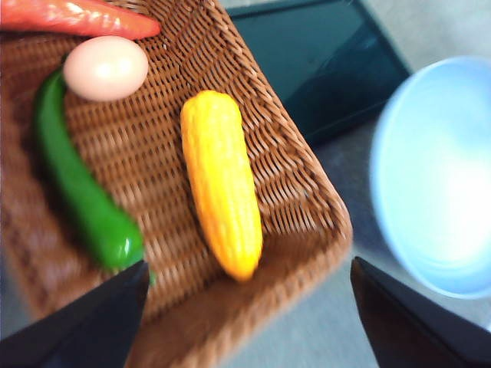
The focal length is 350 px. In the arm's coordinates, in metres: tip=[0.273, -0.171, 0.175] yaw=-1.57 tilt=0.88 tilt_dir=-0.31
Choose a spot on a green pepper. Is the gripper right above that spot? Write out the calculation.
Green pepper: at (80, 192)
Spot straight below the gripper: (190, 309)
Offset right in the picture ~ -0.075 m
Offset up in the picture ~ 0.064 m
Picture right, in the arm's axes = (cos(yaw), sin(yaw)) = (cos(-1.57), sin(-1.57)) = (0.001, -1.000)
Picture up, in the arm's axes = (-sin(yaw), cos(yaw)) = (1.000, 0.001)
Move = offset right * picture right + offset up * picture up = -0.075 * (0.001, -1.000) + 0.064 * (1.000, 0.001) = (0.064, 0.075) m
Target = tip + move = (0.273, -0.171) + (0.064, 0.075) = (0.337, -0.096) m
Length of the move = sqrt(0.064**2 + 0.075**2) = 0.099 m
Lined up (within 0.02 m)? 0.099 >= 0.02, so no
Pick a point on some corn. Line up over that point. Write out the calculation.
Corn: at (220, 193)
Spot straight below the gripper: (190, 309)
Offset right in the picture ~ 0.010 m
Offset up in the picture ~ 0.073 m
Picture right, in the arm's axes = (cos(yaw), sin(yaw)) = (cos(-1.57), sin(-1.57)) = (0.001, -1.000)
Picture up, in the arm's axes = (-sin(yaw), cos(yaw)) = (1.000, 0.001)
Move = offset right * picture right + offset up * picture up = 0.010 * (0.001, -1.000) + 0.073 * (1.000, 0.001) = (0.073, -0.010) m
Target = tip + move = (0.273, -0.171) + (0.073, -0.010) = (0.346, -0.181) m
Length of the move = sqrt(0.073**2 + (-0.010)**2) = 0.074 m
Lined up already (within 0.02 m)? 0.074 >= 0.02, so no
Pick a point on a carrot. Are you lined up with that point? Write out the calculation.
Carrot: at (77, 18)
Spot straight below the gripper: (190, 309)
Offset right in the picture ~ -0.102 m
Offset up in the picture ~ 0.193 m
Picture right, in the arm's axes = (cos(yaw), sin(yaw)) = (cos(-1.57), sin(-1.57)) = (0.001, -1.000)
Picture up, in the arm's axes = (-sin(yaw), cos(yaw)) = (1.000, 0.001)
Move = offset right * picture right + offset up * picture up = -0.102 * (0.001, -1.000) + 0.193 * (1.000, 0.001) = (0.193, 0.102) m
Target = tip + move = (0.273, -0.171) + (0.193, 0.102) = (0.466, -0.069) m
Length of the move = sqrt(0.193**2 + 0.102**2) = 0.218 m
Lined up (within 0.02 m)? 0.218 >= 0.02, so no
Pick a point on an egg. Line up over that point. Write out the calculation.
Egg: at (107, 68)
Spot straight below the gripper: (190, 309)
Offset right in the picture ~ -0.076 m
Offset up in the picture ~ 0.157 m
Picture right, in the arm's axes = (cos(yaw), sin(yaw)) = (cos(-1.57), sin(-1.57)) = (0.001, -1.000)
Picture up, in the arm's axes = (-sin(yaw), cos(yaw)) = (1.000, 0.001)
Move = offset right * picture right + offset up * picture up = -0.076 * (0.001, -1.000) + 0.157 * (1.000, 0.001) = (0.157, 0.076) m
Target = tip + move = (0.273, -0.171) + (0.157, 0.076) = (0.430, -0.095) m
Length of the move = sqrt(0.157**2 + 0.076**2) = 0.174 m
Lined up already (within 0.02 m)? 0.174 >= 0.02, so no
